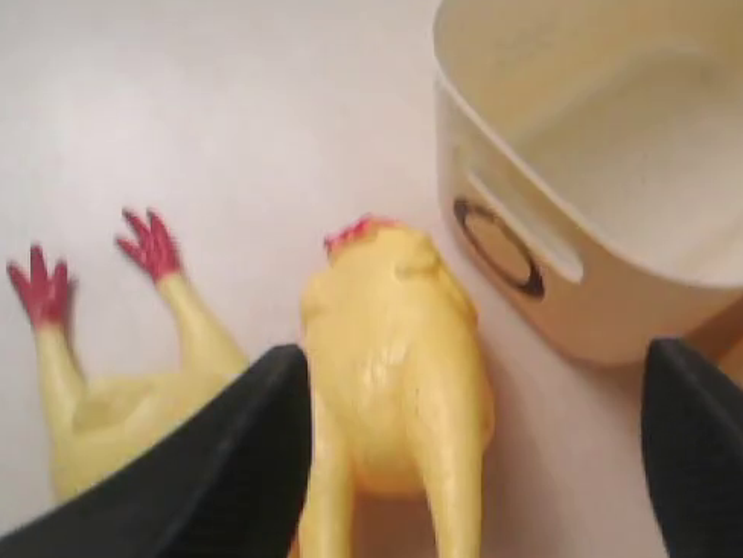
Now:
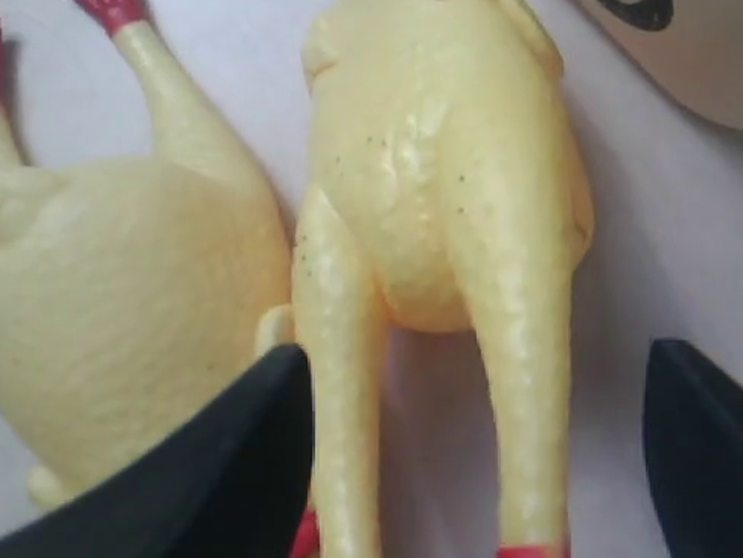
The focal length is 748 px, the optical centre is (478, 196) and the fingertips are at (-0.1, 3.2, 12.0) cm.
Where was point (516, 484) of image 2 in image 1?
out of view
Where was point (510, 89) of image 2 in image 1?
[447, 335]
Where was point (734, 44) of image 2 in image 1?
[579, 315]
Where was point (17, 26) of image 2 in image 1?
[78, 271]
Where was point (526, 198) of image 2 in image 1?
[457, 403]
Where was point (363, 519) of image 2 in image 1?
out of view
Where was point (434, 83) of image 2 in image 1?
[399, 329]
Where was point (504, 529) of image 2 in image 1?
out of view
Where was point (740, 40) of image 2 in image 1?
[582, 314]
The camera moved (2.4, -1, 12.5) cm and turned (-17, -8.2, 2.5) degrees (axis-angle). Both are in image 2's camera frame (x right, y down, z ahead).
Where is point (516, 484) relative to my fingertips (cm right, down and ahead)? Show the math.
In image 1: out of view, so can't triangulate
Depth ≈ 14.1 cm
Right of the camera = (x - centre x) × depth / focal length = (516 - 478) × 14.1 / 748 = 0.7 cm
Down from the camera = (y - centre y) × depth / focal length = (484 - 196) × 14.1 / 748 = 5.4 cm
From the fingertips = (right, down, depth) - fingertips = (0.7, 5.4, 14.1) - (-0.1, 3.2, 12.0) = (0.8, 2.2, 2.1) cm
Between the fingers? no
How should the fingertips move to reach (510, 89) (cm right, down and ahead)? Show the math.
In image 1: (447, 335)
Lens distortion: small
With the camera's turn undone = (447, 335) rotated by (17, 8.2, -2.5) degrees = (556, 110)
Shift in x = 556 - 510 = 46 px
Pixels from centre = 556 - 478 = 78 px
Depth = (focal length × move right - pixels from centre × move ahead) / shift = (748 × 2.4 - 78 × 12.5) / 46 = (1795.2 - 975) / 46 = 820.2 / 46 = 17.8 cm
Right of the camera = (x - centre x) × depth / focal length = (510 - 478) × 17.8 / 748 = 0.8 cm
Down from the camera = (y - centre y) × depth / focal length = (89 - 196) × 17.8 / 748 = -2.5 cm
From the fingertips = (right, down, depth) - fingertips = (0.8, -2.5, 17.8) - (-0.1, 3.2, 12.0) = (0.9, -5.7, 5.8) cm
Between the fingers? no
